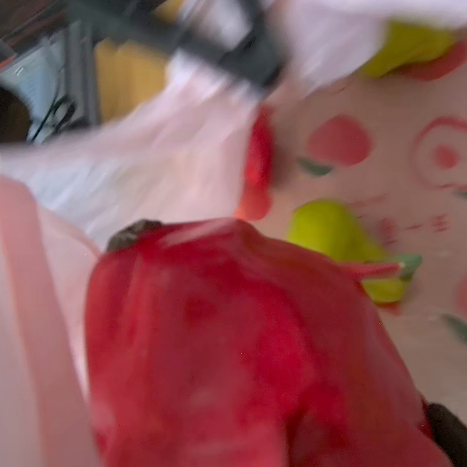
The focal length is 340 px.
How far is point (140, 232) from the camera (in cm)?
7.9
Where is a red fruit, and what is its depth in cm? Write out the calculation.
Location: (337, 143)
Edge pixels: (320, 161), (360, 125)
Span in pixels = √((360 − 320)² + (161 − 125)²) = 54 px
Actual span ≈ 4.6 cm
Depth = focal length × actual span ÷ span in pixels = 340 × 4.6 ÷ 54 = 29.0 cm
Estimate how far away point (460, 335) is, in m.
0.23
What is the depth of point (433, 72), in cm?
30.0
